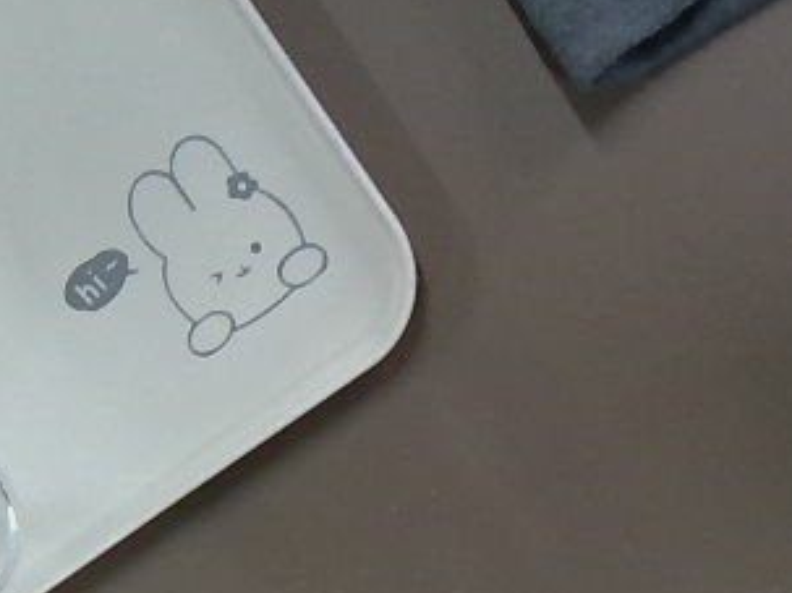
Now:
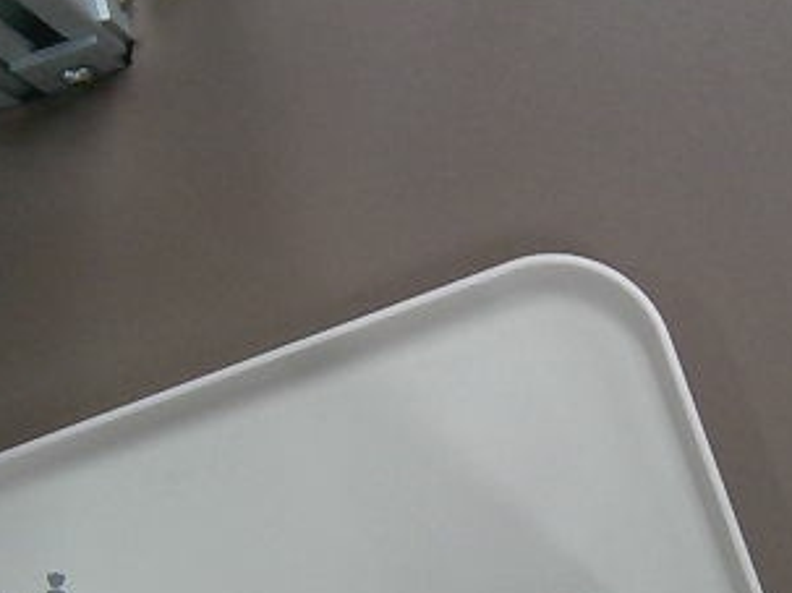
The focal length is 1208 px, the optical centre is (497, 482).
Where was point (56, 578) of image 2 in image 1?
out of view
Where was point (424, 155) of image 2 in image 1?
out of view
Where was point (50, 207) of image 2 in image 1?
out of view
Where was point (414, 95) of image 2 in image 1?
out of view
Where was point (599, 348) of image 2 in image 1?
out of view
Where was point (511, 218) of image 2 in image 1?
out of view
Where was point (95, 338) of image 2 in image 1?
out of view
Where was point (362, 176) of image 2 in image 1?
out of view
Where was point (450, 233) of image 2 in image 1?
out of view
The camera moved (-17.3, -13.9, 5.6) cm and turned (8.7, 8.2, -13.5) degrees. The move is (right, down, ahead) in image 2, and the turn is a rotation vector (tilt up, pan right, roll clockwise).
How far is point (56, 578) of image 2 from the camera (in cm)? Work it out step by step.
In image 1: out of view, so can't triangulate
Estimated depth ≈ 35.7 cm
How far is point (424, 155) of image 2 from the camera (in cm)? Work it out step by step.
In image 1: out of view, so can't triangulate
Estimated depth ≈ 34.7 cm
